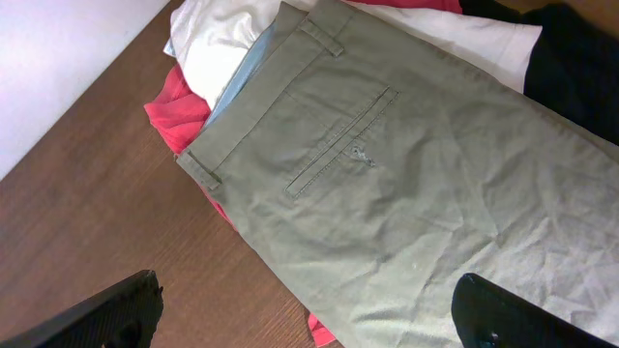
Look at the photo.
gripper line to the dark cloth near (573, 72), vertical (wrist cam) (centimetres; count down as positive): -4
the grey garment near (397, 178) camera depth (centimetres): 27
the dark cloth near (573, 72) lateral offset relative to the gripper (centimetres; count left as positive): -23
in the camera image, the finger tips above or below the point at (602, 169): below
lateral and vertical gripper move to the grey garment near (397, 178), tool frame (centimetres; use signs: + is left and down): [-8, 4]
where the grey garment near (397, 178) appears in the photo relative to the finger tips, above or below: above
